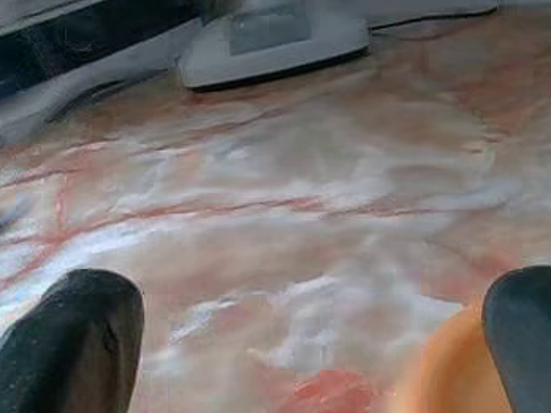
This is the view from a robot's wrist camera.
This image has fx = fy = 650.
Depth comparison between the surface at (539, 170) and the surface at (135, 152): which is farther? The surface at (135, 152).
Depth comparison between the surface at (521, 114) and the surface at (304, 266): which is farther? The surface at (521, 114).
Depth comparison between the surface at (467, 208) and the surface at (228, 81): which is farther? The surface at (228, 81).
